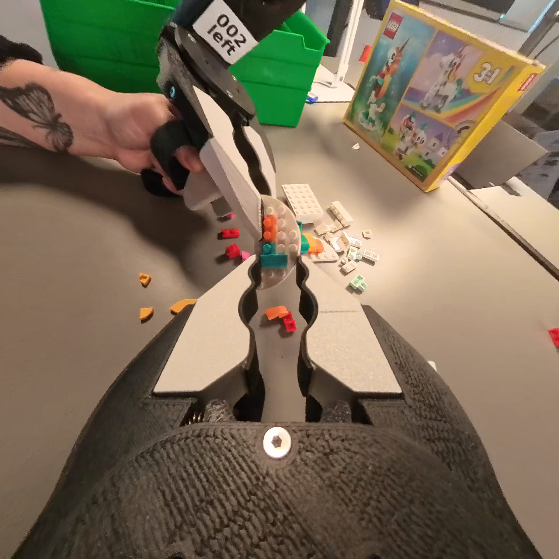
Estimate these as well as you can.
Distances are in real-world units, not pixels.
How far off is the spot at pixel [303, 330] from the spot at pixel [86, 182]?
About 0.244 meters.
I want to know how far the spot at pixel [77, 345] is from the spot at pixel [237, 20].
About 0.245 meters.
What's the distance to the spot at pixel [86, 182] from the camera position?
About 0.222 meters.
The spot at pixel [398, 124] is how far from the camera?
About 0.332 meters.
